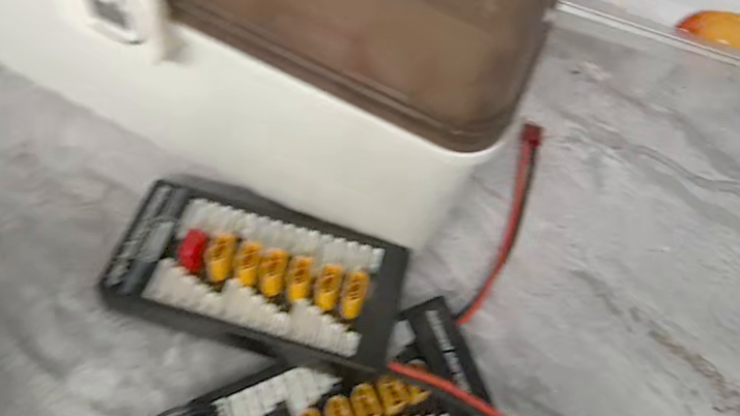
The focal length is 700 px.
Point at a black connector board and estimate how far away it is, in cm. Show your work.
Position in the image: (237, 269)
Edges: (123, 235), (395, 314)
Size in the image = √((395 − 123)² + (314 − 235)²) = 283 px
Real size ≈ 13.9 cm
Distance from the camera = focal length × real size ÷ size in the image = 700 × 13.9 ÷ 283 = 34.4 cm
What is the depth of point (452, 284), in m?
0.40
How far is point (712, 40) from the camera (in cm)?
55.7
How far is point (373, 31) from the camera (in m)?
0.26
